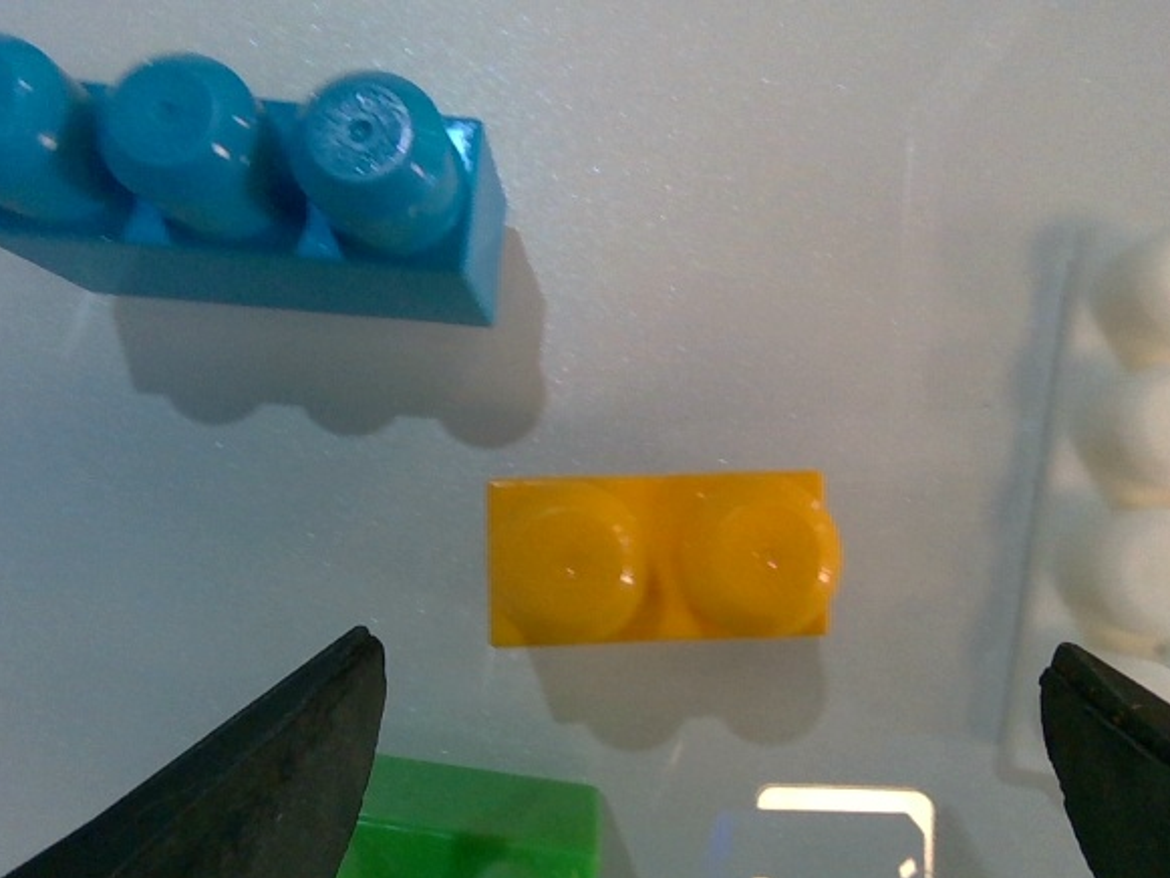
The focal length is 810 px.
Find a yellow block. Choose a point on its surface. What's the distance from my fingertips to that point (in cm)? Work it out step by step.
Where the fingertips would meet: pixel (705, 662), depth ≈ 10.2 cm
Yellow block: pixel (661, 558), depth ≈ 14.2 cm
Ahead = object depth - fingertip depth = 14.2 - 10.2 = 4.0 cm
Right of the fingertips ≈ -0.4 cm
Down from the fingertips ≈ -1.0 cm
Total distance = √(ahead² + right² + down²) = √(4.0² + (-0.4)² + (-1.0)²) = 4.1 cm
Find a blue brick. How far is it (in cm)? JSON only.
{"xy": [244, 180], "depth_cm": 13.6}
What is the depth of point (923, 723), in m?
0.190
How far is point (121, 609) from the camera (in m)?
0.185
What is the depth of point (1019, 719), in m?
0.183
